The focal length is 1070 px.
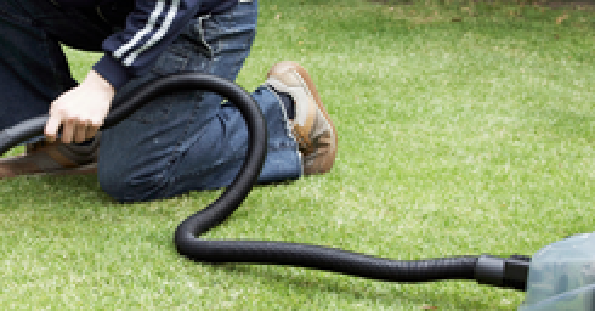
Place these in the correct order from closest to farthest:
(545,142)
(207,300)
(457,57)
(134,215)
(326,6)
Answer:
(207,300) → (134,215) → (545,142) → (457,57) → (326,6)

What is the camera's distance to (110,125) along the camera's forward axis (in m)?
2.60

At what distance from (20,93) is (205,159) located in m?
0.60

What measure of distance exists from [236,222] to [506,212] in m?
0.74

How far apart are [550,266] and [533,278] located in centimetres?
5

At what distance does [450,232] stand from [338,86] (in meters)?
1.83

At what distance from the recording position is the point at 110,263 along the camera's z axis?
2.50 metres

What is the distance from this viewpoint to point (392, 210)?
2980 mm

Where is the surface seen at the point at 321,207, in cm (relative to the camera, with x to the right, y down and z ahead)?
(6, 14, 298)

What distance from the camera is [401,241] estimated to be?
2.75 metres

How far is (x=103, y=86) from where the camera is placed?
98.3 inches

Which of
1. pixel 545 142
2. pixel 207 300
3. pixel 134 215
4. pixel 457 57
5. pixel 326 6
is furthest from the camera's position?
pixel 326 6

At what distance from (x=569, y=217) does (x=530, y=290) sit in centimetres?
79

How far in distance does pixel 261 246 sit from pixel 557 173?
131 cm

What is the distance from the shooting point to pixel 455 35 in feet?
19.5

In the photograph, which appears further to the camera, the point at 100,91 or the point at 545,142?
the point at 545,142

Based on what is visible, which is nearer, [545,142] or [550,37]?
[545,142]

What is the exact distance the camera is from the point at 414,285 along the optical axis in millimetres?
2500

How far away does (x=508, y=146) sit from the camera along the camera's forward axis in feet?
12.1

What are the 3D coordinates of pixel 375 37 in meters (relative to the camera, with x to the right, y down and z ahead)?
(0.41, -0.63, 5.82)

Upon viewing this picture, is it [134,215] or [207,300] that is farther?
[134,215]

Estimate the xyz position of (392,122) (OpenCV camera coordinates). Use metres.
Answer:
(0.34, -0.12, 3.98)

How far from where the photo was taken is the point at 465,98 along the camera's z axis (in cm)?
443
